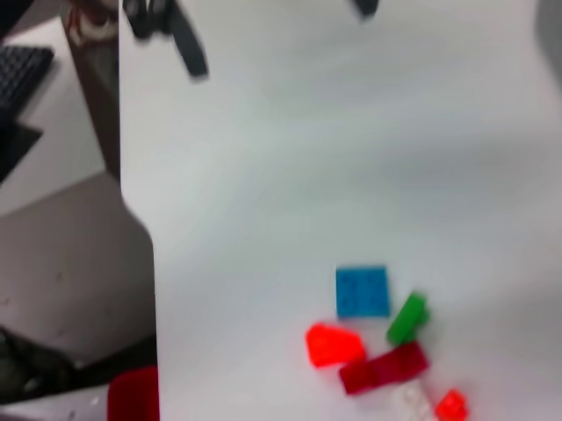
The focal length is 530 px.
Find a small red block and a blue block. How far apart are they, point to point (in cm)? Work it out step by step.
Small red block: at (332, 346), depth ≈ 30.7 cm
Blue block: at (362, 287), depth ≈ 32.4 cm
Difference across the image ≈ 3.7 cm
Depth difference = 32.4 − 30.7 = 1.7 cm
Total distance = √(difference across the image² + depth difference²) = √(3.7² + 1.7²) = 4.1 cm
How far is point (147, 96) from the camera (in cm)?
46.4
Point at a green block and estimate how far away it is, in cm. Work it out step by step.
Location: (413, 316)
Opposite edges: (395, 344), (425, 297)
Span in pixels = √((425 − 395)² + (344 − 297)²) = 56 px
Physical span ≈ 3.3 cm
Depth = focal length × physical span ÷ span in pixels = 530 × 3.3 ÷ 56 = 31.2 cm
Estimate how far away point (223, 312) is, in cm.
34.6
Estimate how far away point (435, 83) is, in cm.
40.2
